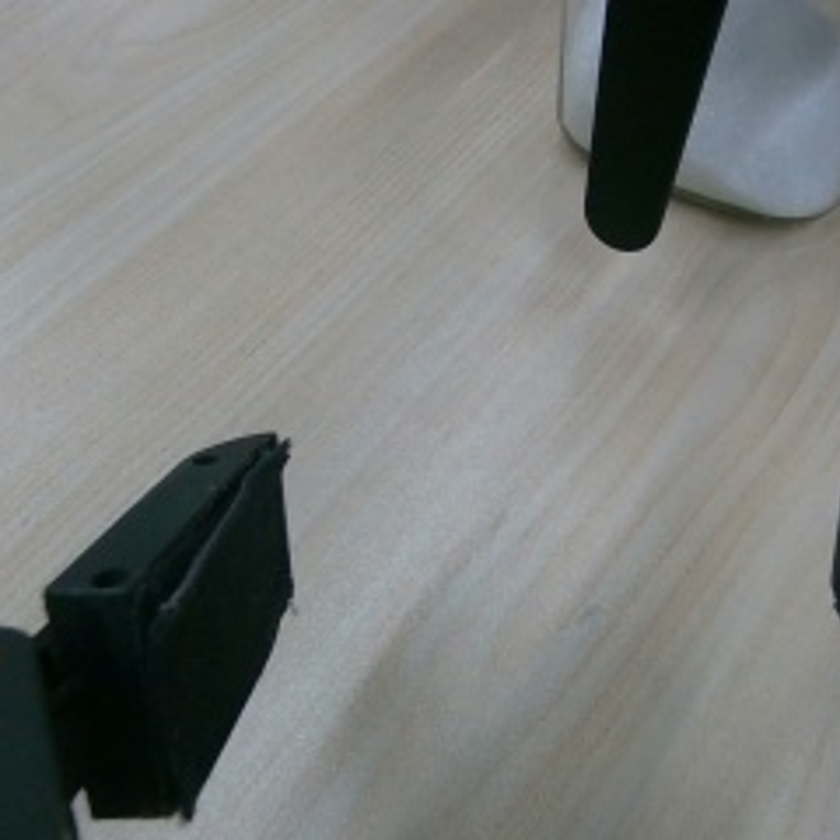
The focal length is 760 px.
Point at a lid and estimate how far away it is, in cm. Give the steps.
Location: (649, 113)
Opposite edges: (596, 104), (687, 130)
Size in pixels = sqrt((687 - 596)**2 + (130 - 104)**2) = 95 px
Actual size ~ 1.6 cm
Depth = focal length * actual size / size in pixels = 760 * 1.6 / 95 = 12.8 cm
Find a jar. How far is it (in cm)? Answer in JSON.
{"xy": [792, 106], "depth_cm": 18.7}
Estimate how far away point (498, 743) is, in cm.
12.2
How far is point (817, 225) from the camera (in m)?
0.18
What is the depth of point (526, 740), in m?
0.12
